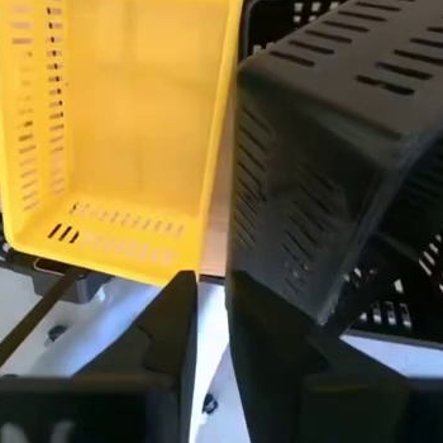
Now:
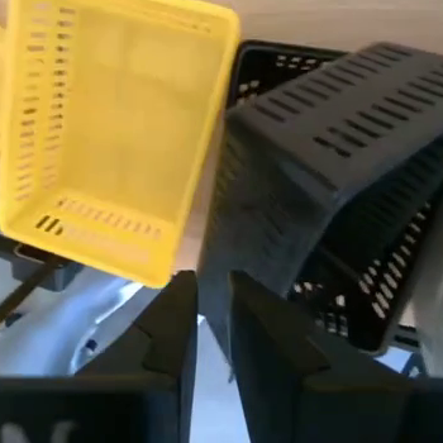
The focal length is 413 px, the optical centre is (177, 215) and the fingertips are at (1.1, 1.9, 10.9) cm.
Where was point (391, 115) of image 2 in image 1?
out of view
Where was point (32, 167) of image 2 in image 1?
[36, 173]
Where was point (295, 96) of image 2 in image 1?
[324, 35]
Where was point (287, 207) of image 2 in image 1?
[331, 175]
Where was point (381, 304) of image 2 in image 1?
out of view
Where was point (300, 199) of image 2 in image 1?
[350, 161]
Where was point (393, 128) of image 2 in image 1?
out of view
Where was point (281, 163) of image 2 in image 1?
[318, 118]
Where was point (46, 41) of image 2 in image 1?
[33, 31]
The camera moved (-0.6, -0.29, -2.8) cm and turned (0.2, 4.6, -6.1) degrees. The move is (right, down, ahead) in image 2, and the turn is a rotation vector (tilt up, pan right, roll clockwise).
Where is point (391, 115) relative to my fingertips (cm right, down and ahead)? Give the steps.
Match in image 1: out of view, so can't triangulate
Depth by eye ≈ 13.4 cm
Right of the camera = (x − centre x) × depth ÷ focal length = (391 − 177) × 13.4 ÷ 413 = 6.9 cm
Down from the camera = (y − centre y) × depth ÷ focal length = (115 − 215) × 13.4 ÷ 413 = -3.2 cm
From the fingertips = (right, down, depth) − fingertips = (6.9, -3.2, 13.4) − (1.1, 1.9, 10.9) = (5.8, -5.1, 2.5) cm
Between the fingers? no
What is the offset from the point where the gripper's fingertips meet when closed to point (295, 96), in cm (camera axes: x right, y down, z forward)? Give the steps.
Match in image 1: (324, 35)
Lens distortion: small
With the camera's turn undone = (324, 35) rotated by (-0.2, -4.6, 6.1) degrees = (305, 56)
Disparity in y = 56 − 96 = -40 px
Pixels from centre = 56 − 215 = -159 px
Depth = (focal length × move down − pixels from centre × move ahead) ÷ disparity = (413 × (-0.29) − (-159) × (-2.8)) ÷ (-40) = (-119.77 − 445.2) ÷ (-40) = -564.97 ÷ (-40) = 14.1 cm
Right of the camera = (x − centre x) × depth ÷ focal length = (295 − 177) × 14.1 ÷ 413 = 4.0 cm
Down from the camera = (y − centre y) × depth ÷ focal length = (96 − 215) × 14.1 ÷ 413 = -4.1 cm
From the fingertips = (right, down, depth) − fingertips = (4.0, -4.1, 14.1) − (1.1, 1.9, 10.9) = (2.9, -6.0, 3.2) cm
Between the fingers? no
